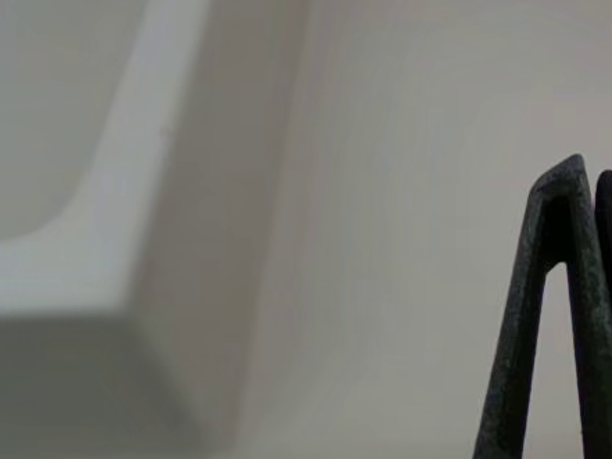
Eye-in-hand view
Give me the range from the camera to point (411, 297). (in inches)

8.7 inches

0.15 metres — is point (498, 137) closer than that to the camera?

no

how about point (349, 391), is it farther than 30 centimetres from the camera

no

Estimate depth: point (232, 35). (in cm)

23.1 centimetres

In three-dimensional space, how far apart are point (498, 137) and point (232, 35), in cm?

7.6 centimetres

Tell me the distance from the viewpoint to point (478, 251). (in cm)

22.5 centimetres

